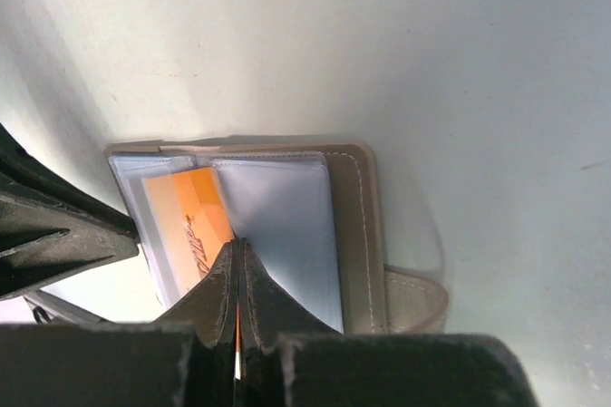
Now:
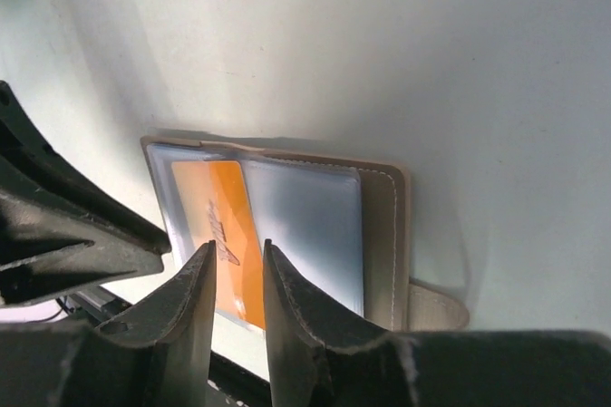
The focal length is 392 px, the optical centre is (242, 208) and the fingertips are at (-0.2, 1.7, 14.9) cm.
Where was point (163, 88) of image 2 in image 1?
[110, 99]
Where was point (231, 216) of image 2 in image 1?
[202, 218]
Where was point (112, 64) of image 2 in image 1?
[56, 80]
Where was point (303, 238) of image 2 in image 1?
[275, 233]
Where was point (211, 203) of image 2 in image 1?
[180, 208]
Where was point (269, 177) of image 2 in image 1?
[235, 174]
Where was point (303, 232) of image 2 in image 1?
[274, 227]
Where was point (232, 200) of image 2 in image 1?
[198, 204]
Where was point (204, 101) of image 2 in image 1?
[152, 108]
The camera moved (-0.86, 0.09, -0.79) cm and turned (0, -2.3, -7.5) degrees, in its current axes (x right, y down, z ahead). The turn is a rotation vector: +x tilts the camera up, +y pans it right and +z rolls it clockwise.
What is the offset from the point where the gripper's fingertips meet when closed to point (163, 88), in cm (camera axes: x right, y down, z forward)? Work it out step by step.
Match in image 1: (110, 99)
Lens distortion: small
Corrected for the turn = (110, 99) rotated by (0, 2.3, 7.5) degrees = (142, 85)
Parallax in x = 142 - 163 = -21 px
Pixels from centre = 142 - 242 = -100 px
Depth = (focal length · move right - pixels from centre · move ahead) / parallax = (392 · (-0.86) - (-100) · (-0.79)) / (-21) = (-337.12 - 79) / (-21) = -416.12 / (-21) = 19.8 cm
Right of the camera = (x - centre x) · depth / focal length = (163 - 242) · 19.8 / 392 = -4.0 cm
Down from the camera = (y - centre y) · depth / focal length = (88 - 208) · 19.8 / 392 = -6.1 cm
Offset = (right, down, depth) - fingertips = (-4.0, -6.1, 19.8) - (-0.2, 1.7, 14.9) = (-3.8, -7.8, 4.9) cm
Between the fingers? no
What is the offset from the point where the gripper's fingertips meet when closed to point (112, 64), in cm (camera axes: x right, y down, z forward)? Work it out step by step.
Match in image 1: (56, 80)
Lens distortion: small
Corrected for the turn = (56, 80) rotated by (0, 2.3, 7.5) degrees = (93, 60)
Parallax in x = 93 - 112 = -19 px
Pixels from centre = 93 - 242 = -149 px
Depth = (focal length · move right - pixels from centre · move ahead) / parallax = (392 · (-0.86) - (-149) · (-0.79)) / (-19) = (-337.12 - 117.71) / (-19) = -454.83 / (-19) = 23.9 cm
Right of the camera = (x - centre x) · depth / focal length = (112 - 242) · 23.9 / 392 = -7.9 cm
Down from the camera = (y - centre y) · depth / focal length = (64 - 208) · 23.9 / 392 = -8.8 cm
Offset = (right, down, depth) - fingertips = (-7.9, -8.8, 23.9) - (-0.2, 1.7, 14.9) = (-7.7, -10.5, 9.0) cm
Between the fingers? no
